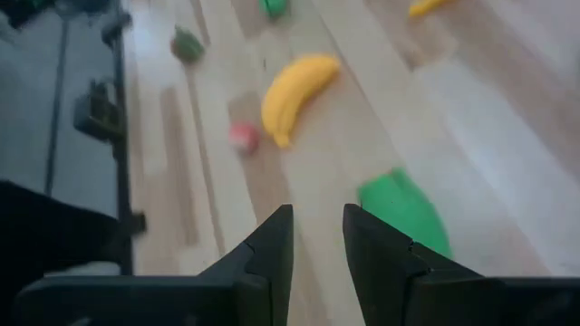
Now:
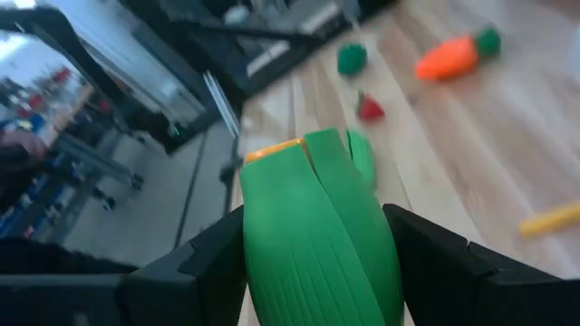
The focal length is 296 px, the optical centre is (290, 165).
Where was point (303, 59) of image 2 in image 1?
out of view
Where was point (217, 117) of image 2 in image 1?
out of view
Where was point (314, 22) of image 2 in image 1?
out of view
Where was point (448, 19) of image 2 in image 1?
out of view
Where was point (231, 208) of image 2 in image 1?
[125, 64]
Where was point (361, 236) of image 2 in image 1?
moved
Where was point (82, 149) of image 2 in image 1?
out of view
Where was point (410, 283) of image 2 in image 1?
on the gripper
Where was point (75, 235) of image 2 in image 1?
out of view
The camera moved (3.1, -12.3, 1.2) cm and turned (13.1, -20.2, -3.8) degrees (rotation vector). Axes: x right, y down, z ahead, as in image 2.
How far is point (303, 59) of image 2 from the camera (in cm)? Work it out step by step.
Match in image 1: out of view, so can't triangulate
Depth ≈ 64.6 cm
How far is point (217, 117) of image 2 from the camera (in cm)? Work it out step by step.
Match in image 1: out of view, so can't triangulate
Depth ≈ 74.2 cm
